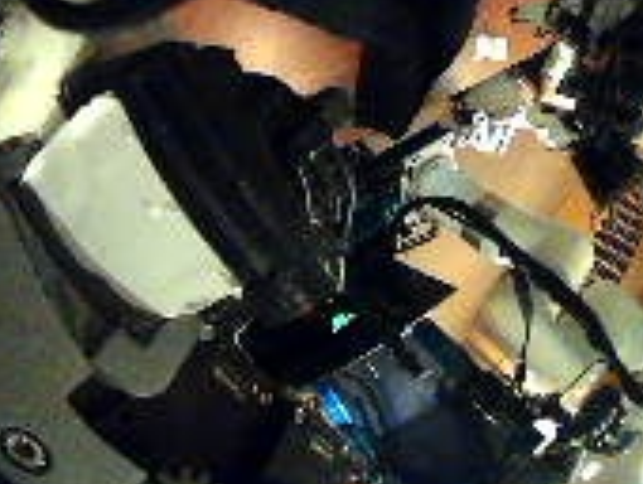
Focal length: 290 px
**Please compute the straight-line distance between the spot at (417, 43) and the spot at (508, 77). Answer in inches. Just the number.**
26.0

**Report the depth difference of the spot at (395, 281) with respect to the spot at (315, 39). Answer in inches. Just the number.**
14.3

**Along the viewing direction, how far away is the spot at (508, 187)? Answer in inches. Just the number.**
96.8

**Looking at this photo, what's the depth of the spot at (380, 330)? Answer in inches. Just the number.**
19.4

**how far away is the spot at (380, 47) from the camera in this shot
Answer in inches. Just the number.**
10.0

